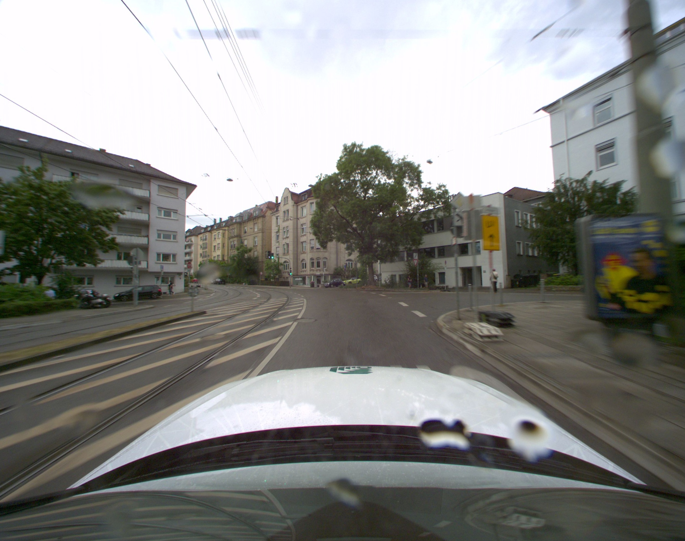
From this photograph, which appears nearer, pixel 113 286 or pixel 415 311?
pixel 415 311

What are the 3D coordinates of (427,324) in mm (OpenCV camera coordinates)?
(2324, 1602, 7457)

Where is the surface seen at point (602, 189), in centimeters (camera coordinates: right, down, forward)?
(1939, -596, 1949)

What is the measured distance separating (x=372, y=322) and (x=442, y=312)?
318cm

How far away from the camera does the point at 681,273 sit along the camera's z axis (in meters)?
4.62

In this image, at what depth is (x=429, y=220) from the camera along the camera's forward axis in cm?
2855

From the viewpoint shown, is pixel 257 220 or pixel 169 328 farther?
pixel 257 220

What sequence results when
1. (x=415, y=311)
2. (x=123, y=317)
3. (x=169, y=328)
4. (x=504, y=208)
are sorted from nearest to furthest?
(x=169, y=328), (x=415, y=311), (x=123, y=317), (x=504, y=208)

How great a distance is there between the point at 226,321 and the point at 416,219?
2932cm

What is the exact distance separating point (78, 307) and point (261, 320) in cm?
1269

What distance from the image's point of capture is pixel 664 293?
4387 millimetres

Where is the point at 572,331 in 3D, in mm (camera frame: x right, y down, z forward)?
(4717, 1295, 5375)

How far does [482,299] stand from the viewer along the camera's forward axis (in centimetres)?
1286

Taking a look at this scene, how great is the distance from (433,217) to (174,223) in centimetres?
3282

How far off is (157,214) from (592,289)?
3979cm

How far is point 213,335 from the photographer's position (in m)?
6.78

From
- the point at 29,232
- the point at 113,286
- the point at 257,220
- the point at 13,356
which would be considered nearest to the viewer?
the point at 13,356

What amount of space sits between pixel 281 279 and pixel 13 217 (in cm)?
4026

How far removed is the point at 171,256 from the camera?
32.6 m

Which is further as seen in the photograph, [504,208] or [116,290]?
[116,290]

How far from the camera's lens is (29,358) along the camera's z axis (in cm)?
469

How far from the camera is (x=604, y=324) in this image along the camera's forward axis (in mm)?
4503

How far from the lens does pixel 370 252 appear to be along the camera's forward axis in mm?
27665
